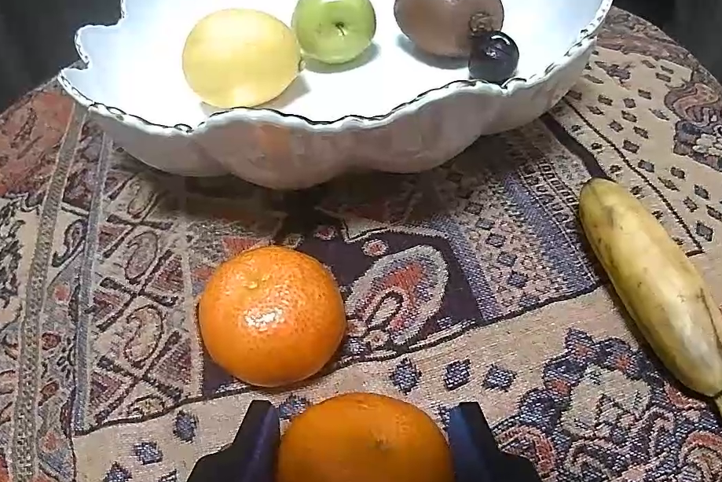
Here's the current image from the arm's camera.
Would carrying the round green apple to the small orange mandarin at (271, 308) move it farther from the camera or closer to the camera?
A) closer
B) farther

A

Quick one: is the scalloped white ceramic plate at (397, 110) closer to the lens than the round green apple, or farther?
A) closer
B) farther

A

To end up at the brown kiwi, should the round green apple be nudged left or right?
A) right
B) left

A

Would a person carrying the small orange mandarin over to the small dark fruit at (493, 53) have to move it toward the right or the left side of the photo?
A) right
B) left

A

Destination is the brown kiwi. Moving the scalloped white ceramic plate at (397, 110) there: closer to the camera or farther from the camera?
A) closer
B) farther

B

